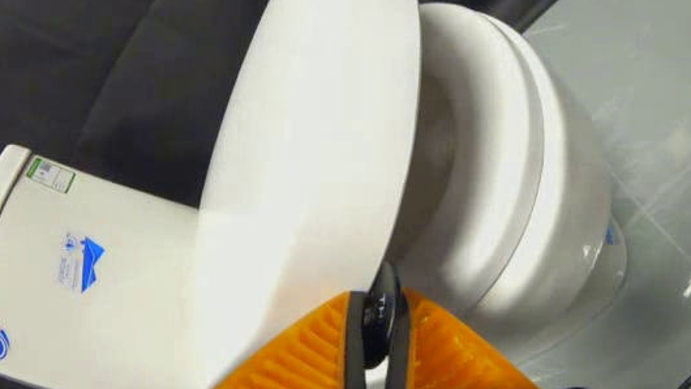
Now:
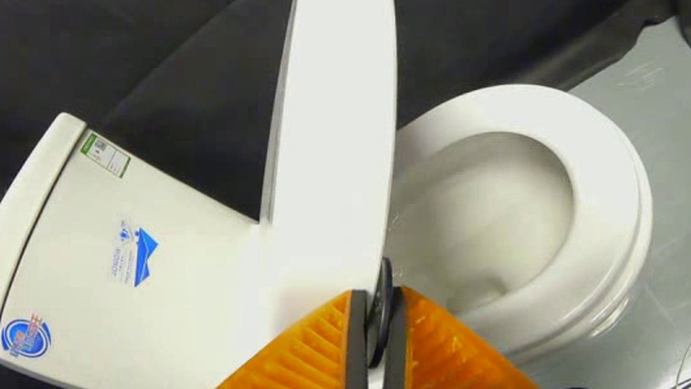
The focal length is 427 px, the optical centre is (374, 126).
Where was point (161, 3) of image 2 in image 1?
[89, 22]
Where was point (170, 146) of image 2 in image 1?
[145, 155]
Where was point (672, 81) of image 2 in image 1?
out of view
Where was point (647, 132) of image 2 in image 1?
[640, 48]
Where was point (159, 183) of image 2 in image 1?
[104, 192]
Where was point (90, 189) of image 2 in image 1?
[36, 208]
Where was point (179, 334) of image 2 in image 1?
[130, 335]
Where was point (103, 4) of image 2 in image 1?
[42, 36]
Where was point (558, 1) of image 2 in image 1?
out of view
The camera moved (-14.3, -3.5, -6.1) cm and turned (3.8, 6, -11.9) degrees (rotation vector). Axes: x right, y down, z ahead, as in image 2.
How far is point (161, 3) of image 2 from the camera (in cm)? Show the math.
Same point in image 1: (89, 22)
Lens distortion: too large to triangulate
Estimated depth ≈ 61.5 cm
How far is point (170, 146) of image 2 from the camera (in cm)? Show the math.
Same point in image 1: (145, 155)
Lens distortion: too large to triangulate
Estimated depth ≈ 78.0 cm
